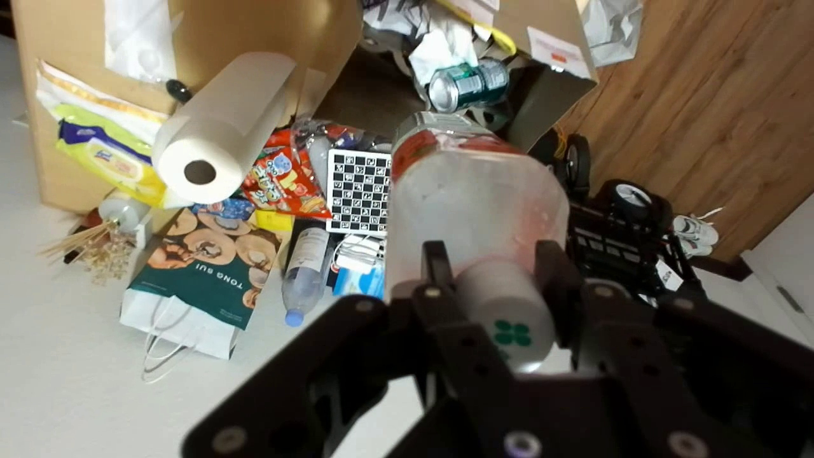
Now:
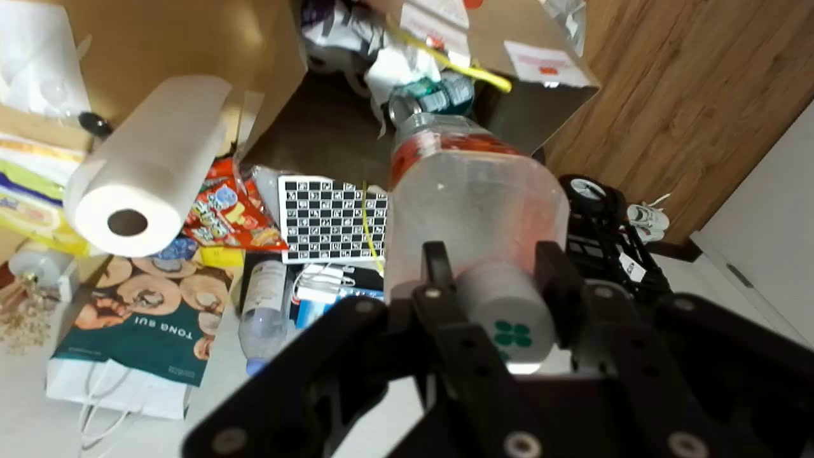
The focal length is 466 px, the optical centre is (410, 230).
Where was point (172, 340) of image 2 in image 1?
[225, 287]
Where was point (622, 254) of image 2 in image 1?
[660, 262]
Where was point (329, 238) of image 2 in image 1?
[369, 211]
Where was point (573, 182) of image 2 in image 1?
[619, 187]
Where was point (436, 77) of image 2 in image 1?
[474, 63]
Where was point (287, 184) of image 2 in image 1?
[336, 157]
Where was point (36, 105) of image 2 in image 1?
[133, 71]
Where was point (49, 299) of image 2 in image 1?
[127, 244]
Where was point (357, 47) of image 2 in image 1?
[407, 31]
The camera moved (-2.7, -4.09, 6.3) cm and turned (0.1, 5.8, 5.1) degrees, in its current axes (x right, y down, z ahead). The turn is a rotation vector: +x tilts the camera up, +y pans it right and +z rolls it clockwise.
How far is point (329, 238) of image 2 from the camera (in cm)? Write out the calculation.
Same point in image 1: (369, 211)
Lens distortion: small
Without the rotation = (369, 211) rotated by (-0.1, -5.8, -5.1) degrees = (319, 217)
Shift in y = 217 - 238 = -21 px
Pixels from centre = 217 - 230 = -13 px
Depth = (focal length * move down - pixels from centre * move ahead) / shift = (466 * (-4.09) - (-13) * 6.3) / (-21) = (-1905.94 - (-81.9)) / (-21) = -1824.04 / (-21) = 86.9 cm
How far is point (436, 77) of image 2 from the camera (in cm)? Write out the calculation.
Same point in image 1: (474, 63)
Lens distortion: small
Without the rotation = (474, 63) rotated by (-0.1, -5.8, -5.1) degrees = (412, 62)
Shift in x = 412 - 436 = -24 px
Pixels from centre = 412 - 410 = 2 px
Depth = (focal length * move right - pixels from centre * move ahead) / shift = (466 * (-2.7) - 2 * 6.3) / (-24) = (-1258.2 - 12.6) / (-24) = -1270.8 / (-24) = 52.9 cm
